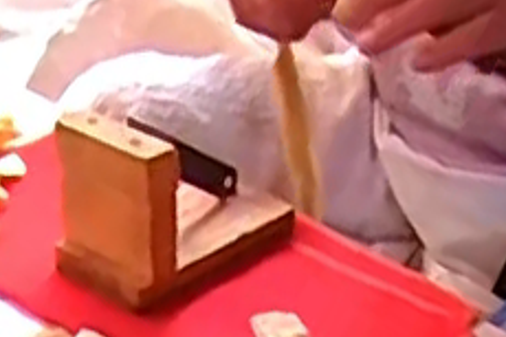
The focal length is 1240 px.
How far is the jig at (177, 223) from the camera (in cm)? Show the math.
Opposite edges: (56, 120), (284, 238)
Physical size ≈ 12.3 cm
Apparent size = sqrt((284 - 56)^2 + (238 - 120)^2) = 257 px
Distance from the camera = focal length * physical size / apparent size = 1240 * 12.3 / 257 = 59.3 cm
